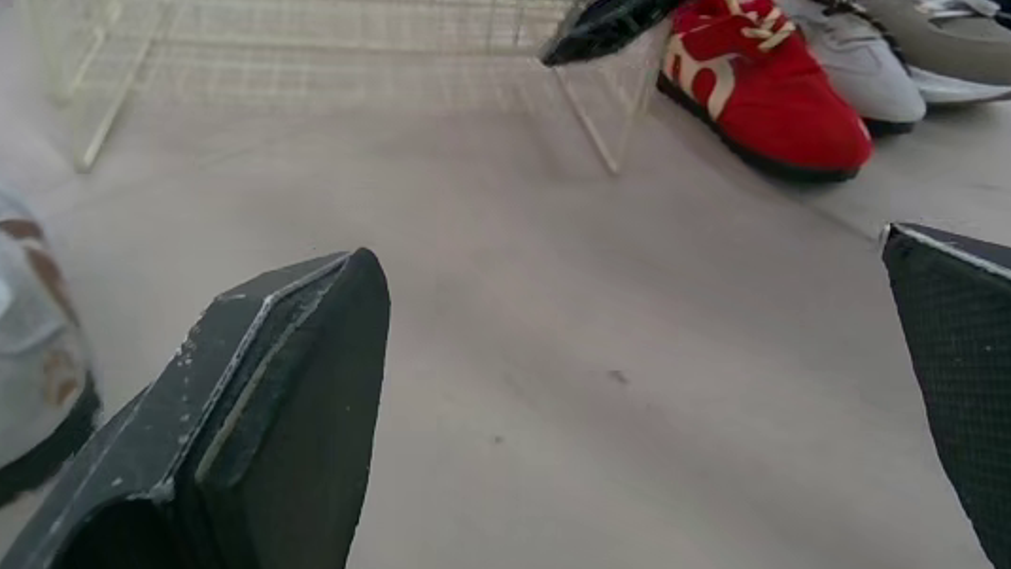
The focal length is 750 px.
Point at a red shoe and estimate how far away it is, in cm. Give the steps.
Position in the image: (739, 67)
Edges: (724, 141), (806, 44)
Apparent span = √((806 − 724)² + (141 − 44)²) = 127 px
Real span ≈ 7.1 cm
Distance = focal length × real span ÷ apparent span = 750 × 7.1 ÷ 127 = 41.9 cm
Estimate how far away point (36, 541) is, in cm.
5.3
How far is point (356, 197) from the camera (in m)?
0.320
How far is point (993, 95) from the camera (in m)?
0.458
